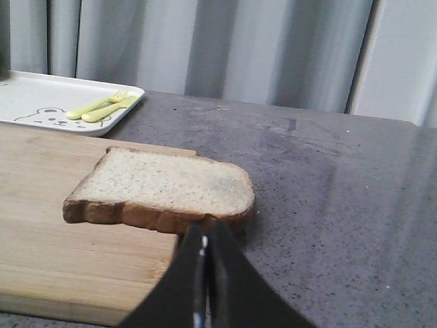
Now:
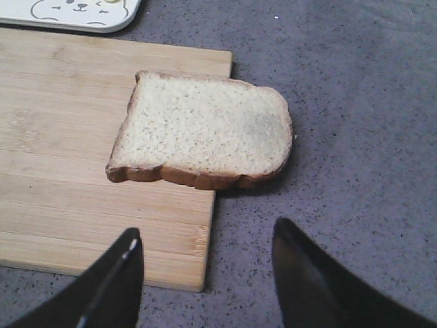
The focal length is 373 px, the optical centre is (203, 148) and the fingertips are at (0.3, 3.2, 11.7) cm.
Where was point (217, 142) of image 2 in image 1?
[182, 192]
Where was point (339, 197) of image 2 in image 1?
[306, 257]
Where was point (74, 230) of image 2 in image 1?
[14, 257]
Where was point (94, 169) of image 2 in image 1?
[49, 212]
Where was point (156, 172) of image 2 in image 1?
[117, 211]
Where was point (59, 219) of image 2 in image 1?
out of view
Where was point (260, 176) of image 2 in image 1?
[225, 217]
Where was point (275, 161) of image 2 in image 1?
[239, 207]
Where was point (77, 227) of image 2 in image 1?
[18, 255]
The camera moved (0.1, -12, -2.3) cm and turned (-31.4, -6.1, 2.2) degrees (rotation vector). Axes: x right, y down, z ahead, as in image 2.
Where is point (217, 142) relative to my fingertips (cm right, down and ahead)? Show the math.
Match in image 1: (182, 192)
Lens distortion: small
Without the rotation = (182, 192) rotated by (31.4, 6.1, -2.2) degrees = (220, -23)
Shift in y = -23 - 142 = -165 px
Pixels from centre = -23 - 148 = -171 px
Depth = (focal length × move down - pixels from centre × move ahead) / shift = (373 × (-12) - (-171) × (-2.3)) / (-165) = (-4476 - 393.3) / (-165) = -4869.3 / (-165) = 29.5 cm
Right of the camera = (x - centre x) × depth / focal length = (217 - 203) × 29.5 / 373 = 1.1 cm
Down from the camera = (y - centre y) × depth / focal length = (142 - 148) × 29.5 / 373 = -0.5 cm
From the fingertips = (right, down, depth) - fingertips = (1.1, -0.5, 29.5) - (0.3, 3.2, 11.7) = (0.8, -3.7, 17.8) cm
Between the fingers? no
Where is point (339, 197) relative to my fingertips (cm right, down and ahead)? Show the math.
Match in image 1: (306, 257)
Lens distortion: small
Without the rotation = (306, 257) rotated by (31.4, 6.1, -2.2) degrees = (351, 42)
Shift in y = 42 - 197 = -155 px
Pixels from centre = 42 - 148 = -106 px
Depth = (focal length × move down - pixels from centre × move ahead) / shift = (373 × (-12) - (-106) × (-2.3)) / (-155) = (-4476 - 243.8) / (-155) = -4719.8 / (-155) = 30.5 cm
Right of the camera ≈ 11.0 cm
Down from the camera ≈ 3.9 cm
From the fingertips = (right, down, depth) - fingertips = (11.0, 3.9, 30.5) - (0.3, 3.2, 11.7) = (10.7, 0.7, 18.8) cm
Between the fingers? no
